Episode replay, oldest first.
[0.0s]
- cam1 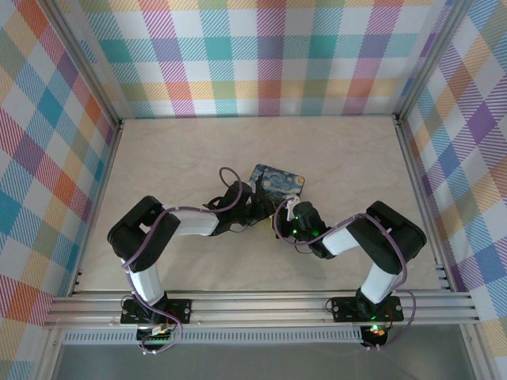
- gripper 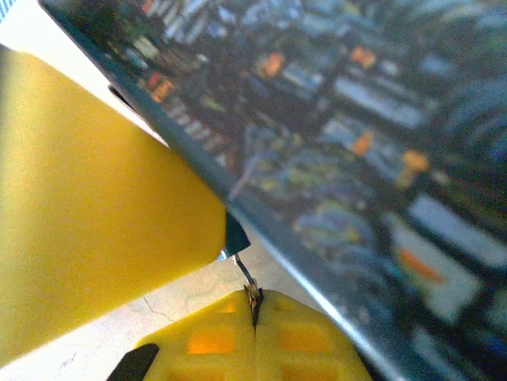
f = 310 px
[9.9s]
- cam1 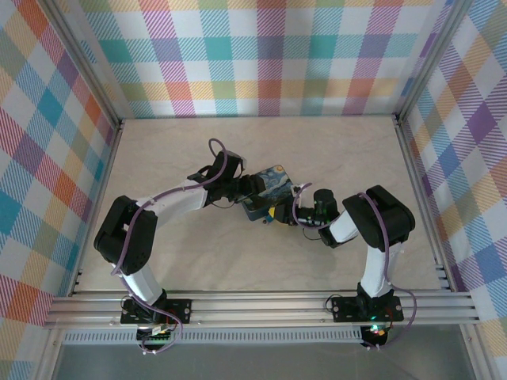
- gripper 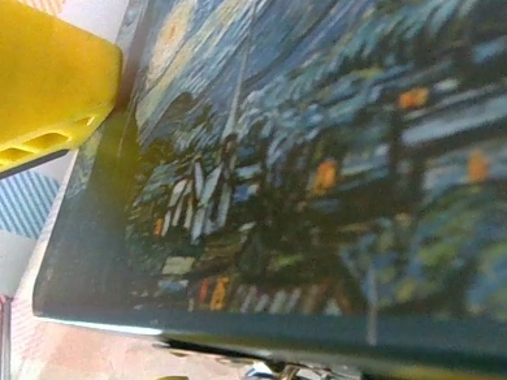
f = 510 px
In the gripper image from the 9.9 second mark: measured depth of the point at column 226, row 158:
7 cm
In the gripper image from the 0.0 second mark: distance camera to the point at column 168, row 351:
6 cm
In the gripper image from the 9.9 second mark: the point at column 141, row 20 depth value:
15 cm
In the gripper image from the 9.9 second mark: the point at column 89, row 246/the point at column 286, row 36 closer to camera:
the point at column 286, row 36
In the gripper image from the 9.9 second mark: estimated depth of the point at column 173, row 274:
7 cm
